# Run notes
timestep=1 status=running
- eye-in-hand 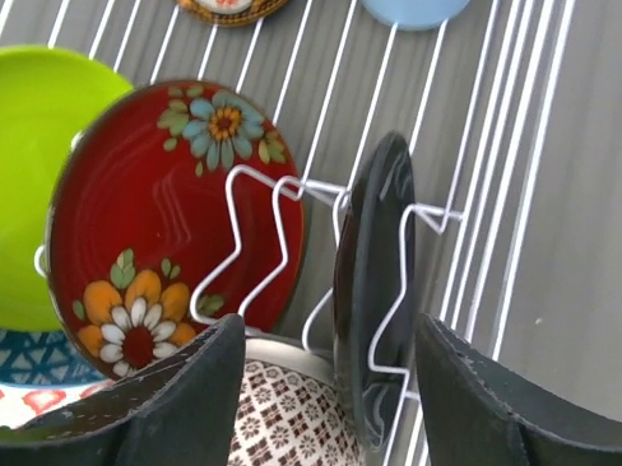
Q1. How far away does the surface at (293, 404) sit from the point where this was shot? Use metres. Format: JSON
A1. {"value_m": 0.21}

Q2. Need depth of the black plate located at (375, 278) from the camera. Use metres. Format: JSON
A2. {"value_m": 0.20}

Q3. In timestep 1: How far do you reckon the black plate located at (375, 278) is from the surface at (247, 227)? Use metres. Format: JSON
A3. {"value_m": 0.10}

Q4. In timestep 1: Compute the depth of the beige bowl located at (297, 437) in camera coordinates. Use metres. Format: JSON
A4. {"value_m": 0.20}

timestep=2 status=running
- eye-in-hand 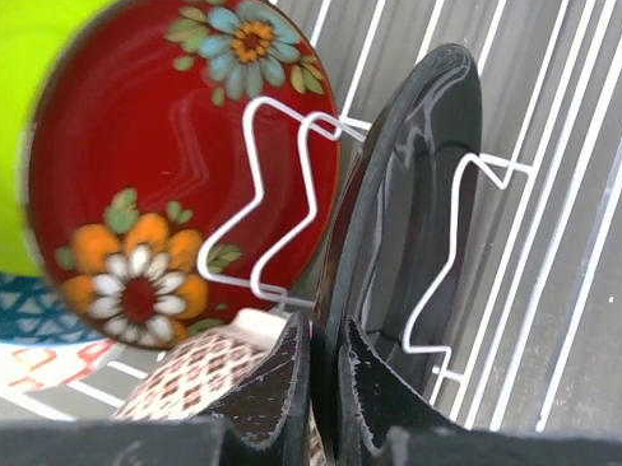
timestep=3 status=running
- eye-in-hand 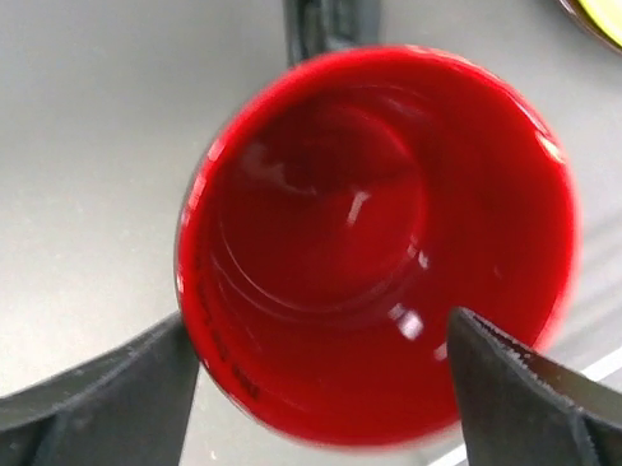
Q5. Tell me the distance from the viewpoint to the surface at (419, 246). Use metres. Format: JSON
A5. {"value_m": 0.20}

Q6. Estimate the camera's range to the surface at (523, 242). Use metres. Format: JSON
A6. {"value_m": 0.15}

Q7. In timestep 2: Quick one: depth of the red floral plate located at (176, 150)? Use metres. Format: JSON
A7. {"value_m": 0.21}

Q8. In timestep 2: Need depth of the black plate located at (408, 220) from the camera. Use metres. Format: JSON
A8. {"value_m": 0.19}

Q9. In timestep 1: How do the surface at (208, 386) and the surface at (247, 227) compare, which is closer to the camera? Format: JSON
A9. {"value": "surface at (208, 386)"}

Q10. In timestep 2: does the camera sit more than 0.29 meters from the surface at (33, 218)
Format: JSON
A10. {"value": false}

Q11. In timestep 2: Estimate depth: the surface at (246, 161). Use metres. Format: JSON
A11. {"value_m": 0.23}

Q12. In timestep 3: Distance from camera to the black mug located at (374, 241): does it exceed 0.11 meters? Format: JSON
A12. {"value": true}

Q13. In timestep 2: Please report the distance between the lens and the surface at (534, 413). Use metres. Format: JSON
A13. {"value_m": 0.25}

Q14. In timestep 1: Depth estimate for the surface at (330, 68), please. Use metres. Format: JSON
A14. {"value_m": 0.34}

